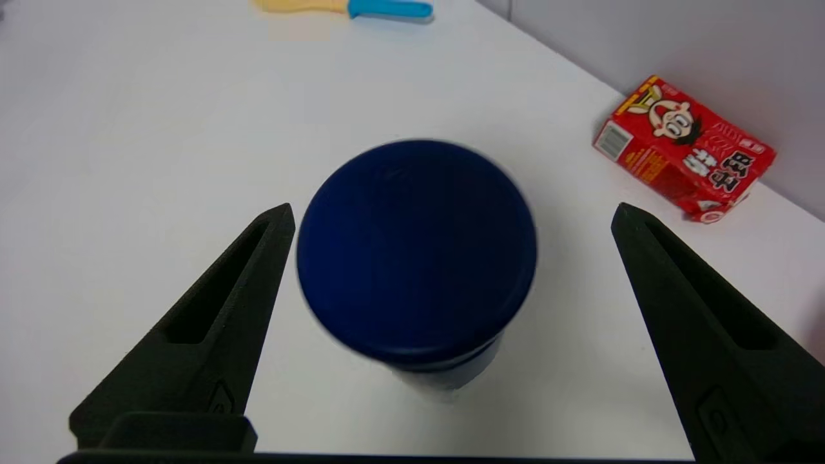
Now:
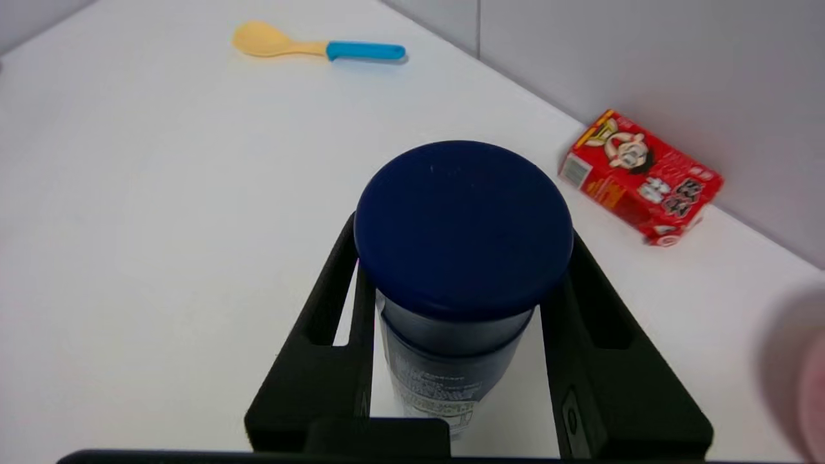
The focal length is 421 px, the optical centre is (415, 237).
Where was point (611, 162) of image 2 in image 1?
[655, 131]
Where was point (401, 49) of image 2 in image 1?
[428, 7]
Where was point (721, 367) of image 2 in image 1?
hidden
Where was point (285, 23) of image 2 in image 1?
out of view
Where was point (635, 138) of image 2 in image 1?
[680, 106]
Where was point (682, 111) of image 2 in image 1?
[738, 77]
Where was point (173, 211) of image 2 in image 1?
[184, 170]
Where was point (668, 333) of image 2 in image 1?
hidden
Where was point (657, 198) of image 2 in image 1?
[703, 171]
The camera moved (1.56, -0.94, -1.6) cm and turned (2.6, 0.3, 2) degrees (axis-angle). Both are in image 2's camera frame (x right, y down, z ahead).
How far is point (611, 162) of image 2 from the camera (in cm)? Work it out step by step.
Match in image 1: (655, 131)
Lens distortion: small
Without the rotation = (655, 131) rotated by (-2.6, -0.3, -2) degrees = (646, 143)
Shift in x = 646 - 611 = 35 px
Pixels from centre = 646 - 415 = 231 px
Depth = (focal length × move right - pixels from centre × move ahead) / shift = (421 × 1.56 - 231 × (-1.6)) / 35 = (656.76 - (-369.6)) / 35 = 1026.36 / 35 = 29.3 cm
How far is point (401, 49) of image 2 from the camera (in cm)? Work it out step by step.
Match in image 1: (428, 7)
Lens distortion: small
Without the rotation = (428, 7) rotated by (-2.6, -0.3, -2) degrees = (418, 31)
Shift in y = 31 - 49 = -18 px
Pixels from centre = 31 - 237 = -206 px
Depth = (focal length × move down - pixels from centre × move ahead) / shift = (421 × (-0.94) - (-206) × (-1.6)) / (-18) = (-395.74 - 329.6) / (-18) = -725.34 / (-18) = 40.3 cm
